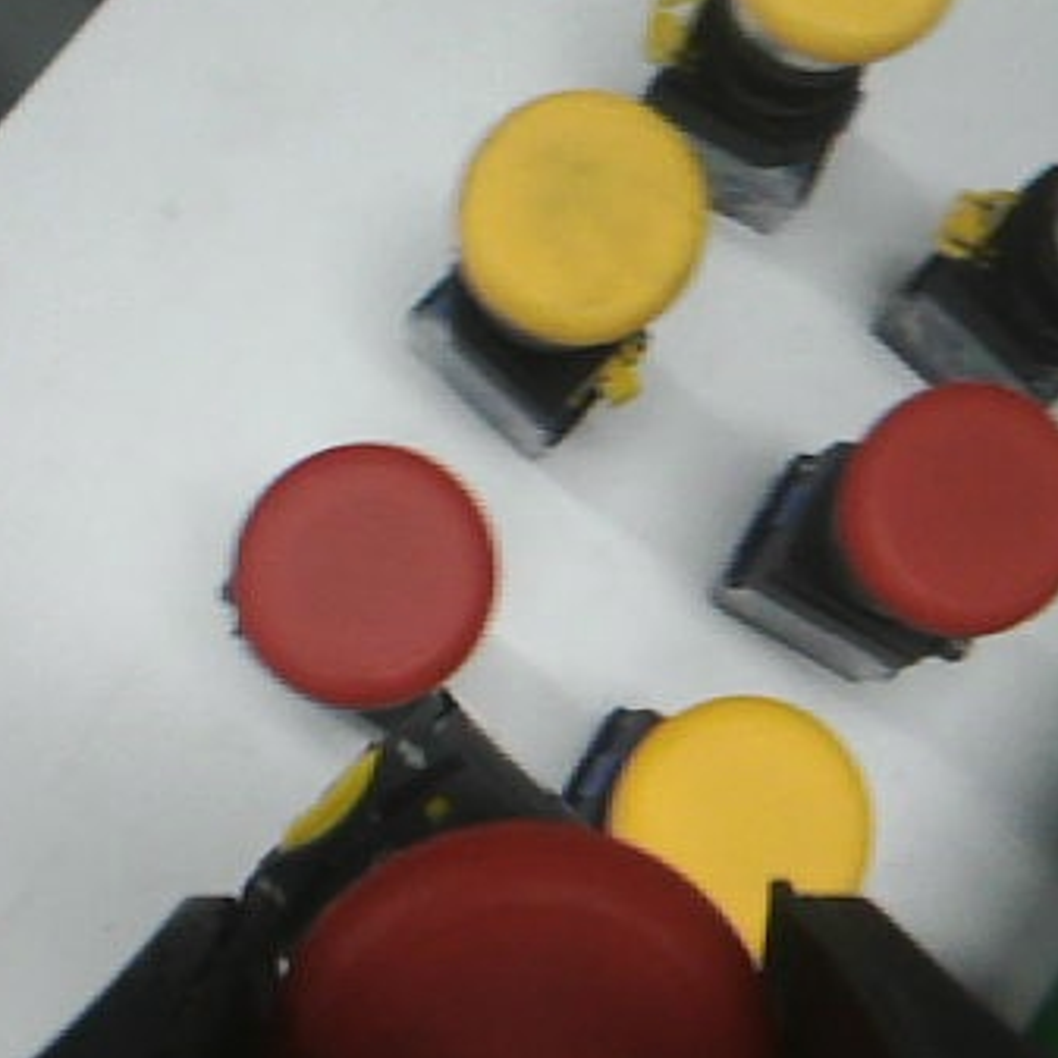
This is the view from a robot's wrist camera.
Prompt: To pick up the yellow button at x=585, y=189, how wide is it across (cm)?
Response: ~3.7 centimeters

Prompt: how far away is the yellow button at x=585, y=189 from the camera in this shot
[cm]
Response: ~22.8 centimeters

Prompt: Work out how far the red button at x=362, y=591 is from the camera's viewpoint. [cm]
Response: ~21.8 centimeters

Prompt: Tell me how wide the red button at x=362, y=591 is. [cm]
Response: ~3.7 centimeters

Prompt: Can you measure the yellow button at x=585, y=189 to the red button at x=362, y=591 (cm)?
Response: ~6.9 centimeters

